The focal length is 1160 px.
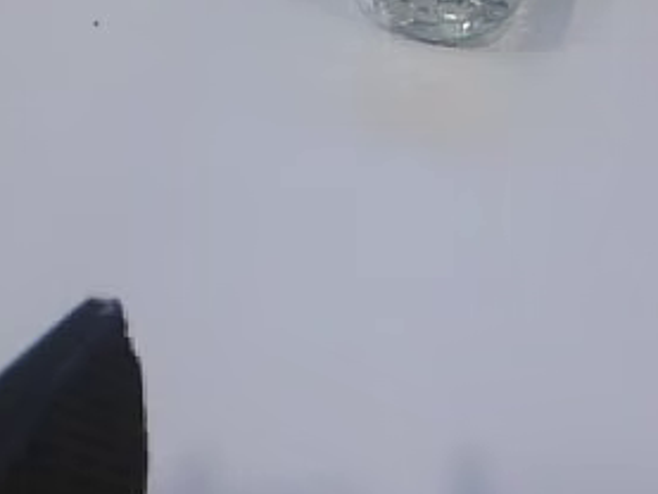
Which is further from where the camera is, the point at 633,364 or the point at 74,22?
the point at 74,22

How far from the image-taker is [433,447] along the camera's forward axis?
13.53 inches

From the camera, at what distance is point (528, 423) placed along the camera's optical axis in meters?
0.345

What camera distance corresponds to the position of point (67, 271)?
0.379 meters

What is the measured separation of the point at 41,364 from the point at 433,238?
0.915 feet

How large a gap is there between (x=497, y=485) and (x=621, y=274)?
0.078 meters

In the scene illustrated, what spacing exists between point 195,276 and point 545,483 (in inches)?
4.86

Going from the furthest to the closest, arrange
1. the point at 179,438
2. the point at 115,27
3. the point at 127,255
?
the point at 115,27 > the point at 127,255 > the point at 179,438

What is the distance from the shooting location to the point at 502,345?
35.8 centimetres

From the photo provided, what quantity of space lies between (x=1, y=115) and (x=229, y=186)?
8.5 centimetres

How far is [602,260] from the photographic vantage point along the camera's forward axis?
0.370m

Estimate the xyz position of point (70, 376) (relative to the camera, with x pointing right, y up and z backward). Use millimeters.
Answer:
(-21, -10, -102)

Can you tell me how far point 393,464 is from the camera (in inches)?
13.47

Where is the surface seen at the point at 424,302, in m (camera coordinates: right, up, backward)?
(0.030, -0.017, -0.366)

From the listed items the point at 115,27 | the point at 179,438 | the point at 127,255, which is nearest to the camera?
the point at 179,438

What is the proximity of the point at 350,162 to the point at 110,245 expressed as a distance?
3.21 inches

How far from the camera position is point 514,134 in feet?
1.299

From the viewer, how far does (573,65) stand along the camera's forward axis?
409mm

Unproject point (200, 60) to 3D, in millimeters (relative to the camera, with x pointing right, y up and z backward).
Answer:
(-46, 67, -419)

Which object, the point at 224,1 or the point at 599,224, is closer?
the point at 599,224

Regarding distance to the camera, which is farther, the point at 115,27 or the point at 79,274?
the point at 115,27

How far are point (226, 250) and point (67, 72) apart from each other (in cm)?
9.6

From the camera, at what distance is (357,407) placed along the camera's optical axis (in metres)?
0.351
